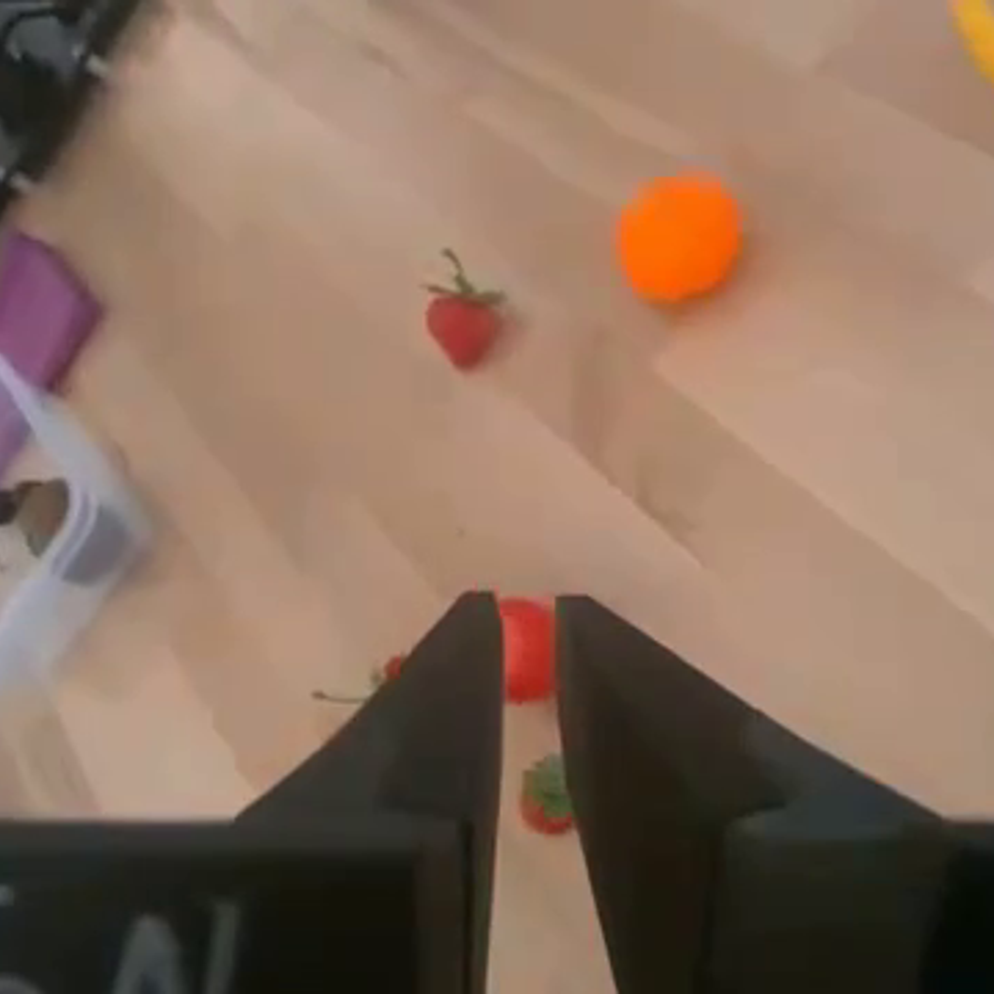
**Question:** Should someone behind the camera, looking the same way, grab the orange ball at (680, 230) with their left or right hand if they want to reach across their body? Format: JSON
**Answer:** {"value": "left"}

**Question:** To get the orange ball at (680, 230) out of the picture by the shortest sideways route, do I slide it right or left? Format: JSON
**Answer:** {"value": "right"}

